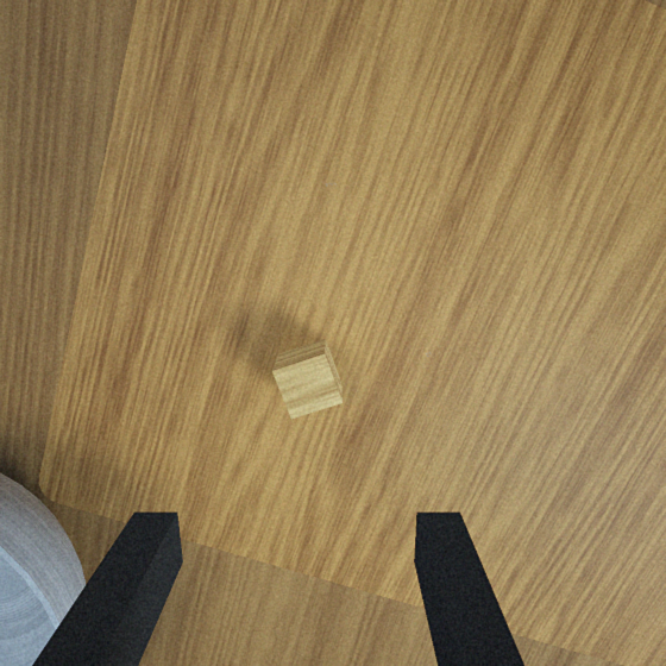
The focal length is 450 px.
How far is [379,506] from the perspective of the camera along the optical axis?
257 millimetres

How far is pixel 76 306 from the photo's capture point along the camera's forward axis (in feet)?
0.741

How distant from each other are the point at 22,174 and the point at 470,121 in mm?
210

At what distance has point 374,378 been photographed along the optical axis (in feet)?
0.776

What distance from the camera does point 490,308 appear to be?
22.7 centimetres

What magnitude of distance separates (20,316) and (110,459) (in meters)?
0.089

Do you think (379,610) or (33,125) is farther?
(379,610)

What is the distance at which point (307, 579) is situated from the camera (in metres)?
0.270

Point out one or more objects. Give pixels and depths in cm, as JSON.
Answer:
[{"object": "block", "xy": [308, 378], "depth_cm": 20.9}]

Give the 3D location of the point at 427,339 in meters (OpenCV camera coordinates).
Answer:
(0.049, 0.003, 0.231)

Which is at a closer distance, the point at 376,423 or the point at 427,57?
the point at 427,57

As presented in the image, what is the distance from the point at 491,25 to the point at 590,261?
0.117 metres

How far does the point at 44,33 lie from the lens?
19.5 centimetres

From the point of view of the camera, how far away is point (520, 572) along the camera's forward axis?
0.269 m

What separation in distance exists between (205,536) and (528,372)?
205 mm

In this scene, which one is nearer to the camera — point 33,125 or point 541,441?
point 33,125

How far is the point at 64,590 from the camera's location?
0.656ft

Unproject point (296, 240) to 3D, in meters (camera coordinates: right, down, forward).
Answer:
(-0.018, -0.045, 0.218)
